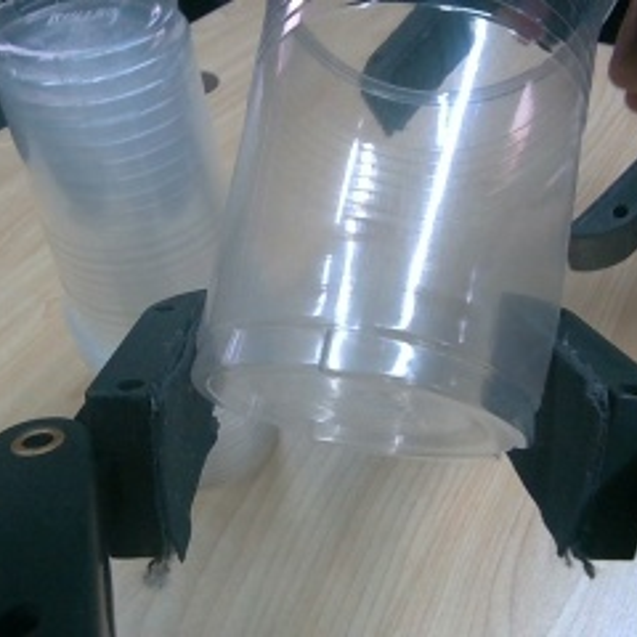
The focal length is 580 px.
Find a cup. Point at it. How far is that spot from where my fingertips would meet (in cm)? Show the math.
Where the fingertips would meet: at (349, 357), depth ≈ 11.4 cm
Cup: at (380, 325), depth ≈ 7.0 cm
Ahead = object depth - fingertip depth = 7.0 - 11.4 = -4.4 cm
Right of the fingertips ≈ 0.0 cm
Down from the fingertips ≈ -0.7 cm
Straight-line distance = sqrt(ahead^2 + right^2 + down^2) = sqrt((-4.4)^2 + 0.0^2 + (-0.7)^2) = 4.5 cm
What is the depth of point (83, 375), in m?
0.296
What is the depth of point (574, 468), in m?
0.079
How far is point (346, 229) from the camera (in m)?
0.074
